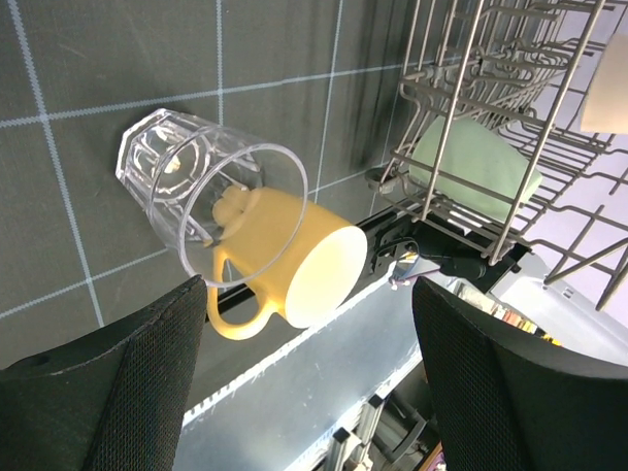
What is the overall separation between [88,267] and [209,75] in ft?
0.47

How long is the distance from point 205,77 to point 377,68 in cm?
18.2

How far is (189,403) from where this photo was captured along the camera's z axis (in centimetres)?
40.1

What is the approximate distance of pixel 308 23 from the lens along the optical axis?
29.0 cm

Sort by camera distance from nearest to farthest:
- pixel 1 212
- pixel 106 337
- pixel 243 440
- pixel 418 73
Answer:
pixel 106 337, pixel 1 212, pixel 418 73, pixel 243 440

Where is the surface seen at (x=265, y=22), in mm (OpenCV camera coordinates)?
(-32, -141, 264)

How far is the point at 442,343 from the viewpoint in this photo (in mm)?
112

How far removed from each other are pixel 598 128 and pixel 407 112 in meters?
0.18

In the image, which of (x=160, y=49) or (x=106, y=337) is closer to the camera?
(x=106, y=337)

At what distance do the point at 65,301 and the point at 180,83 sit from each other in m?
0.16

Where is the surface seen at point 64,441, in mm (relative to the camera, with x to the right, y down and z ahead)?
(-40, 33, 64)

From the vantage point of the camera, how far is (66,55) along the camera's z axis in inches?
7.70

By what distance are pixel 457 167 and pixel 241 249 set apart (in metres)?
0.21

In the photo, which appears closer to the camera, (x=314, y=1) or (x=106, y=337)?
(x=106, y=337)

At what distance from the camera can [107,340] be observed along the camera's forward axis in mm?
89

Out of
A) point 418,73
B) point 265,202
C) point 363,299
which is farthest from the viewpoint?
point 363,299

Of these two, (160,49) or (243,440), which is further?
(243,440)

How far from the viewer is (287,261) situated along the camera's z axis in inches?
9.77

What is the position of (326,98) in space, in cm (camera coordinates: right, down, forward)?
(1.1, -11.6, 34.2)

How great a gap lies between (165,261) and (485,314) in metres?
0.25

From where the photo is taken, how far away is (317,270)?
0.26 m

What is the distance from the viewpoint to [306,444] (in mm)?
726

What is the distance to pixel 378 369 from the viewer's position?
829 millimetres
